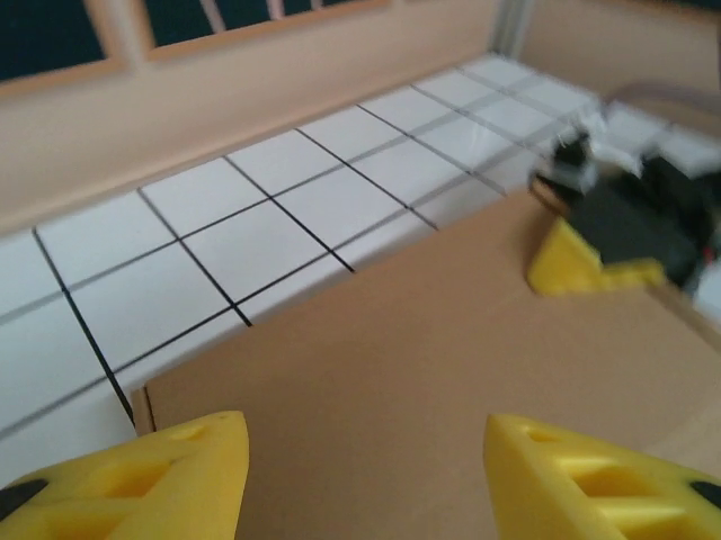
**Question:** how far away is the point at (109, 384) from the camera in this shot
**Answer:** The point at (109, 384) sits about 30.9 cm away.

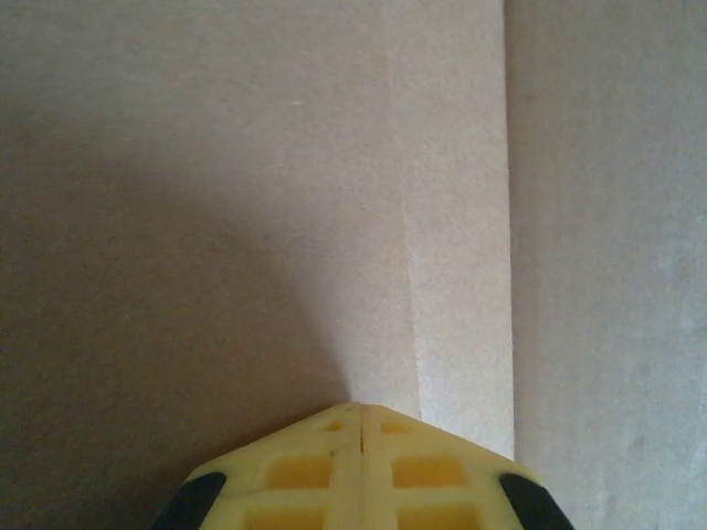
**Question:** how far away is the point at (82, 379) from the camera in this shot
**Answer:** The point at (82, 379) sits about 6.1 cm away.

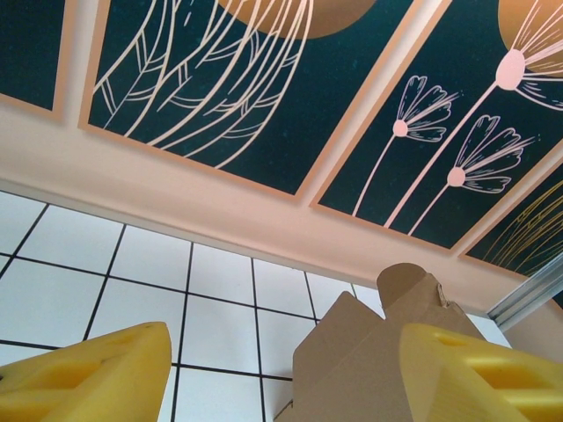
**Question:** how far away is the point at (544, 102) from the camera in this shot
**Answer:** The point at (544, 102) sits about 50.4 cm away.

